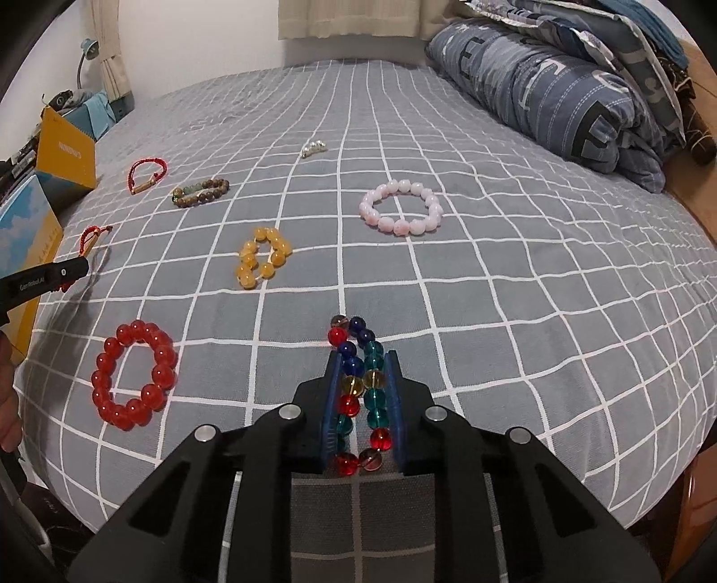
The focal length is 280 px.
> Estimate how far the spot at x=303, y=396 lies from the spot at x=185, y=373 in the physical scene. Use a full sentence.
The distance from the spot at x=185, y=373 to the spot at x=303, y=396 is 0.090 m.
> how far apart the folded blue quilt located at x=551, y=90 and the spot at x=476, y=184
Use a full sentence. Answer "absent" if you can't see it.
Taking depth into account, the folded blue quilt located at x=551, y=90 and the spot at x=476, y=184 are 0.353 m apart.
